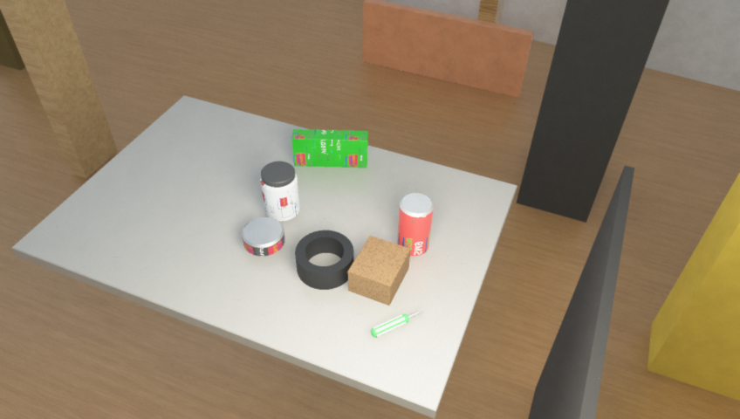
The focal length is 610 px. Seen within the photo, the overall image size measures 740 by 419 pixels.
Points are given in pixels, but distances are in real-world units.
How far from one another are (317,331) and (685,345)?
126.4 centimetres

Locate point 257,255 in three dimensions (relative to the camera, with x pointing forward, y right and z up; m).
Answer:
(1.220, -0.225, -0.092)

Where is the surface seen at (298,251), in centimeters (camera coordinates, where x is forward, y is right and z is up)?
(117.3, -13.7, -8.2)

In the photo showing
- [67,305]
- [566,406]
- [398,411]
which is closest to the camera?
[566,406]

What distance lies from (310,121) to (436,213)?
65.44 inches

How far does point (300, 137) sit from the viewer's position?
1.375 m

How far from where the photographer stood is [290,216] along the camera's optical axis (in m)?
1.289

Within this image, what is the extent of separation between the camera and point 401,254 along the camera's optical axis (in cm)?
115.6

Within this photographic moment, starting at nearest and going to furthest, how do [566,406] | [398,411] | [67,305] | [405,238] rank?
[566,406] < [405,238] < [398,411] < [67,305]

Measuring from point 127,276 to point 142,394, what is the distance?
0.835 meters

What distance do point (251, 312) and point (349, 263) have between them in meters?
0.203

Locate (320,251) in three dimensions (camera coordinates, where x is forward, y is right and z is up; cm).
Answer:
(123.1, -10.0, -8.6)

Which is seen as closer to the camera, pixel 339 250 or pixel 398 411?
pixel 339 250

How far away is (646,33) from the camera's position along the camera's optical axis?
6.075 feet

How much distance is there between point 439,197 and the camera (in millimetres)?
1358

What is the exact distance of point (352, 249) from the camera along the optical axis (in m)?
1.180

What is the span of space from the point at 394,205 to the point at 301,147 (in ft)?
0.836

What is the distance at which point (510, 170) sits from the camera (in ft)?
8.655

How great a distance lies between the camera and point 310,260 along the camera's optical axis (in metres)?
1.221

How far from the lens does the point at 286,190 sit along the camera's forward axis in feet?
4.057

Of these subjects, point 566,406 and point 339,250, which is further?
point 339,250

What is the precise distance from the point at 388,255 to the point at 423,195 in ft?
0.445
